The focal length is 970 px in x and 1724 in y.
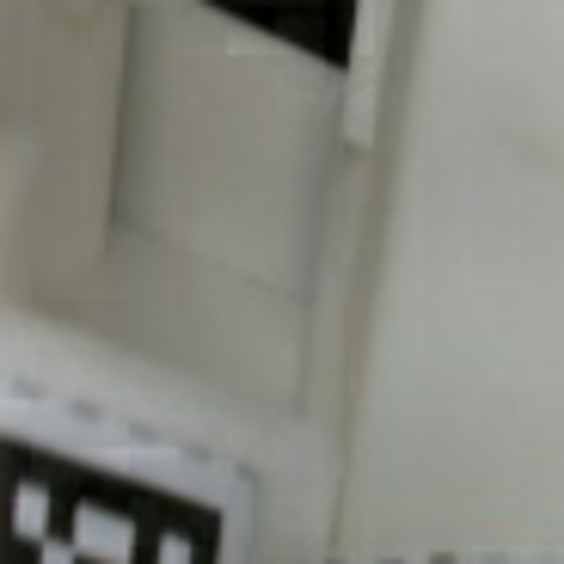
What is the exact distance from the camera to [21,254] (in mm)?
110

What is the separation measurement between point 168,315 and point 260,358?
16 millimetres

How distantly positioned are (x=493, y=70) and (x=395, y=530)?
0.024 metres

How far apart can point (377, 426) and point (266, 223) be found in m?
0.098

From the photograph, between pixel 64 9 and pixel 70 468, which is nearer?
pixel 70 468

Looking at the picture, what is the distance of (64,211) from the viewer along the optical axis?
0.159m

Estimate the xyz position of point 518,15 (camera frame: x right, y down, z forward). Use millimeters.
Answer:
(19, -12, 76)

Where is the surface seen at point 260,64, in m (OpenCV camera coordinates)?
(-0.004, -0.021, 0.175)

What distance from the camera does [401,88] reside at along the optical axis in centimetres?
8.2

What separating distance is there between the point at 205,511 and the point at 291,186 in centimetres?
9.5

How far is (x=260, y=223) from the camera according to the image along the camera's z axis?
17.9cm

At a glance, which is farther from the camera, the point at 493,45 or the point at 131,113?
the point at 131,113

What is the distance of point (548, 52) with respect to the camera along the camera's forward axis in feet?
0.251

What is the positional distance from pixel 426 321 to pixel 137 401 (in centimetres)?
2.5

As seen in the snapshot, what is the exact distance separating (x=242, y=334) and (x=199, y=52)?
29 mm

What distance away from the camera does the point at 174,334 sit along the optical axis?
0.167 m

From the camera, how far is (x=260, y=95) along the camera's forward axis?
17.6cm

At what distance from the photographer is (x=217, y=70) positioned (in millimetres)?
175

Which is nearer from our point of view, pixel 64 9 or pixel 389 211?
pixel 389 211

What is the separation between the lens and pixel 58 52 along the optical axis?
151 millimetres

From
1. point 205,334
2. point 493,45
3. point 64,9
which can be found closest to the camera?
point 493,45

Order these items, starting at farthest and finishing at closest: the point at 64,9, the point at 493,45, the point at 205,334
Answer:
the point at 205,334
the point at 64,9
the point at 493,45

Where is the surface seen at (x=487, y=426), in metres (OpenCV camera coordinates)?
(0.018, 0.007, 0.082)
